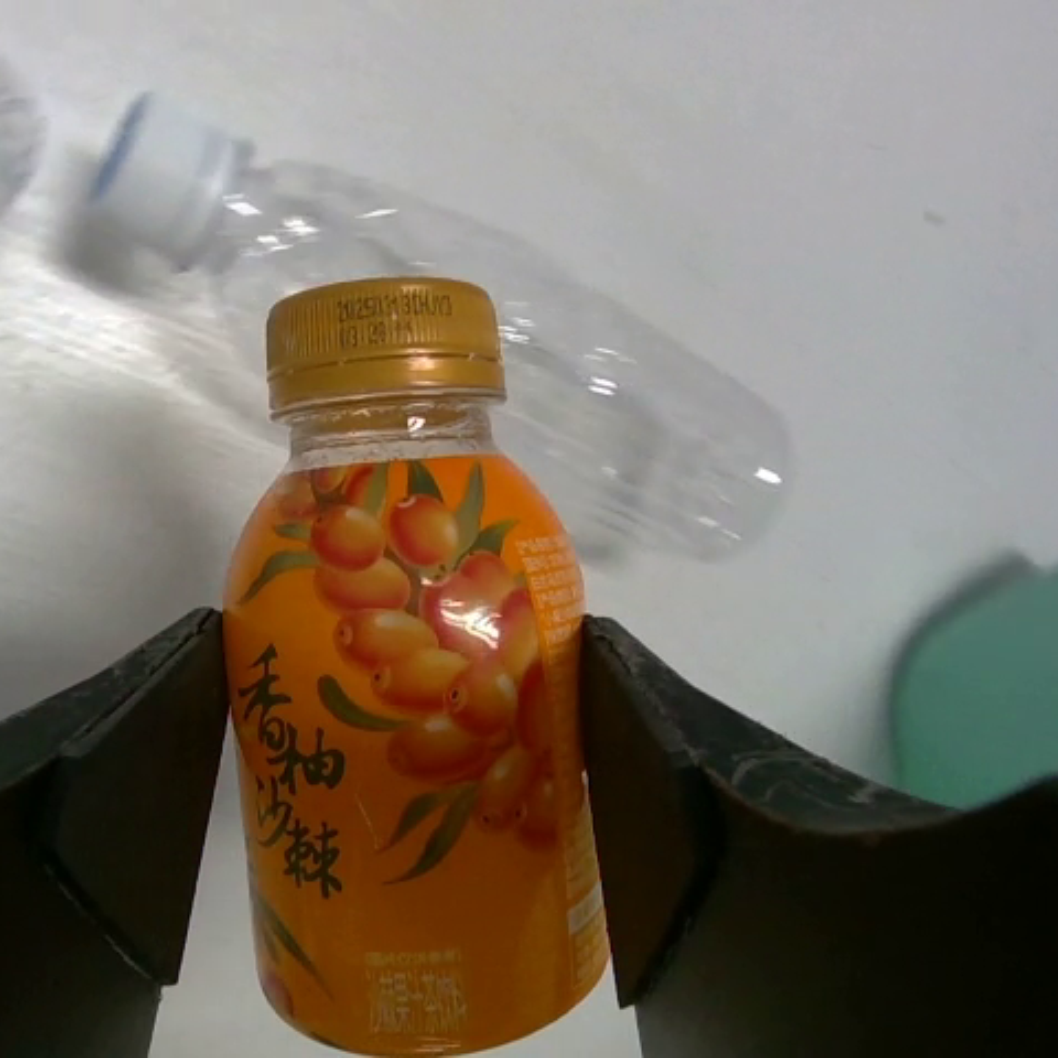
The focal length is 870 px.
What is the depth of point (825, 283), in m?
0.369
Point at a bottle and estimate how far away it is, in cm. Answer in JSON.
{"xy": [400, 622], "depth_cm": 12.5}
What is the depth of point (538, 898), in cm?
13.0
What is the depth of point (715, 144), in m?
0.325
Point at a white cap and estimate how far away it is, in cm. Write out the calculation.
Location: (170, 166)
Endpoints: (134, 239), (197, 118)
Size in pixels = sqrt((197 - 134)^2 + (239 - 118)^2) = 136 px
Actual size ≈ 3.7 cm
Depth = focal length * actual size / size in pixels = 870 * 3.7 / 136 = 23.7 cm
